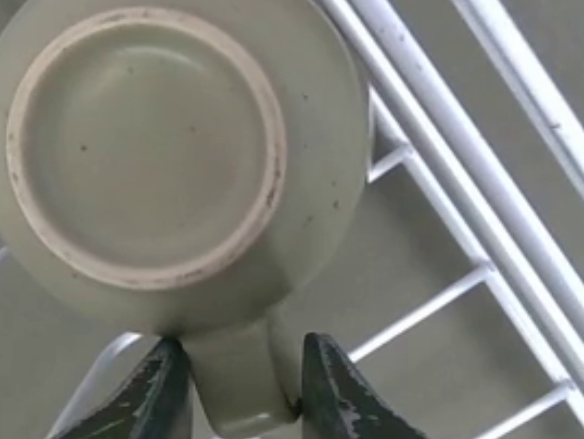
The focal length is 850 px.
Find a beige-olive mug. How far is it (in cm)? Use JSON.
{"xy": [172, 133], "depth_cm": 11.6}
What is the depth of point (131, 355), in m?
0.208
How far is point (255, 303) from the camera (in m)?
0.126
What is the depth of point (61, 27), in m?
0.116
